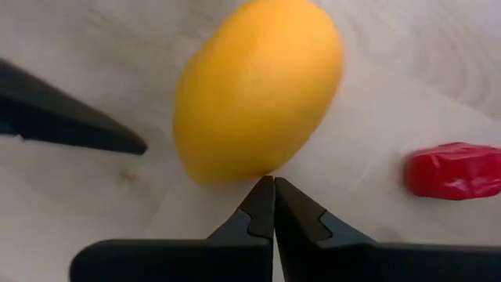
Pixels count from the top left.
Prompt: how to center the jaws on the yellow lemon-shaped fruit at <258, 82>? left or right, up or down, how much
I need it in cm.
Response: Left by 0.8 centimetres; up by 4.5 centimetres.

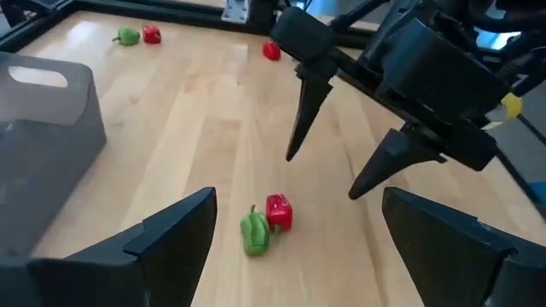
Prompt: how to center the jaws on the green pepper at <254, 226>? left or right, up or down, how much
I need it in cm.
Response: Left by 2.9 centimetres; down by 8.5 centimetres.

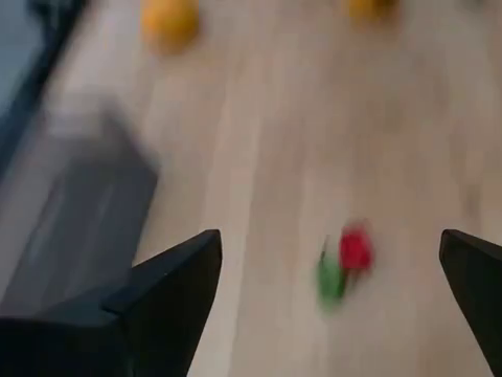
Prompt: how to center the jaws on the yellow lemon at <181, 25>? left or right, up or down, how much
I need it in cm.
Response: Left by 15.9 centimetres; up by 10.6 centimetres.

